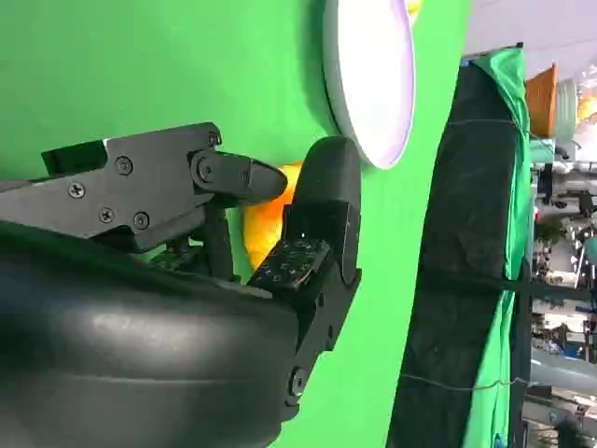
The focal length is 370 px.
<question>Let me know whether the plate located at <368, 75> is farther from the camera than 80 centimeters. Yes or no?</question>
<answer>No.</answer>
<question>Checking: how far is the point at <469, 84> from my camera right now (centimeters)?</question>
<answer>107.7 centimeters.</answer>
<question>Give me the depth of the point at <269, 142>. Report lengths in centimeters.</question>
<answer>22.9 centimeters.</answer>
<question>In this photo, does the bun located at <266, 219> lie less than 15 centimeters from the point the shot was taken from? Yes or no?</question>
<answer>No.</answer>
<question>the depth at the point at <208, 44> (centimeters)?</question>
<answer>19.0 centimeters.</answer>
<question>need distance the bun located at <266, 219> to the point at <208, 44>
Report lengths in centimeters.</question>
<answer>9.7 centimeters.</answer>
